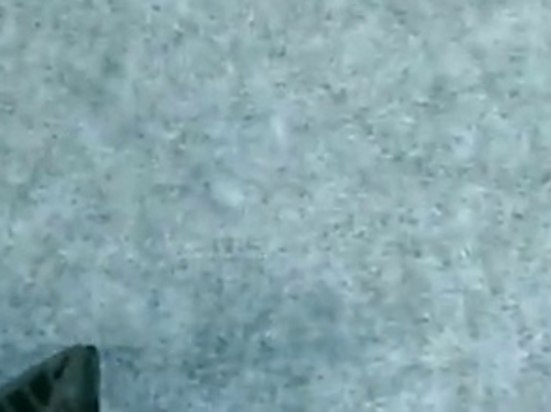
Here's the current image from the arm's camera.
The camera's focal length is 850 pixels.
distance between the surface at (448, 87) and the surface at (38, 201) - 9.3 cm
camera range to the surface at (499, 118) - 19.5 cm
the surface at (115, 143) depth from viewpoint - 17.1 cm
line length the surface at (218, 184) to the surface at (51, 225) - 3.5 cm
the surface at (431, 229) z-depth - 18.3 cm
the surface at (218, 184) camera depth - 17.4 cm
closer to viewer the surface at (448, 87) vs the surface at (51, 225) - The surface at (51, 225)
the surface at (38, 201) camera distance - 16.4 cm
